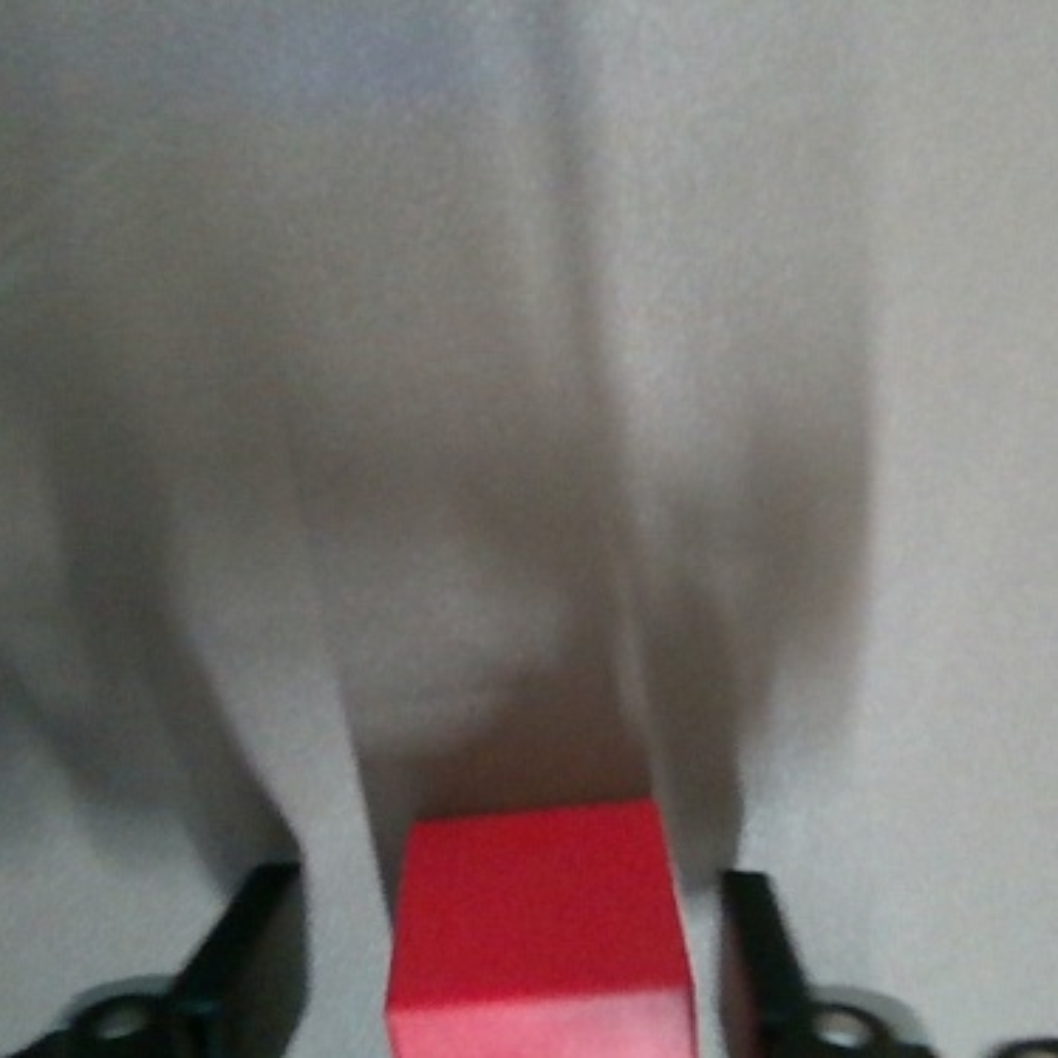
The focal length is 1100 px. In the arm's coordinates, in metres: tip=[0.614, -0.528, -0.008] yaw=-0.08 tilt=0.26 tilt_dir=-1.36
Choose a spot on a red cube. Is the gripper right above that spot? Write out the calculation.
Red cube: pixel (544, 1025)
Where the gripper would land: (511, 969)
Error right in the image ≈ 0.003 m
Error up in the image ≈ 0.023 m (measured in the arm's xy plane; from this camera angle, the point appears below the landing spot)
Image right, in the arm's axes = (cos(yaw), sin(yaw)) = (cos(-0.08), sin(-0.08)) = (0.997, -0.080)
Image up, in the arm's axes = (-sin(yaw), cos(yaw)) = (0.080, 0.997)
Move = error right × image right + error up × image up = 0.003 × (0.997, -0.080) + 0.023 × (0.080, 0.997) = (0.005, 0.023) m
Target = tip + move = (0.614, -0.528) + (0.005, 0.023) = (0.619, -0.505) m
Length of the move = √(0.005² + 0.023²) = 0.024 m
Lined up (within 0.02 m)? 0.024 ≥ 0.02, so no
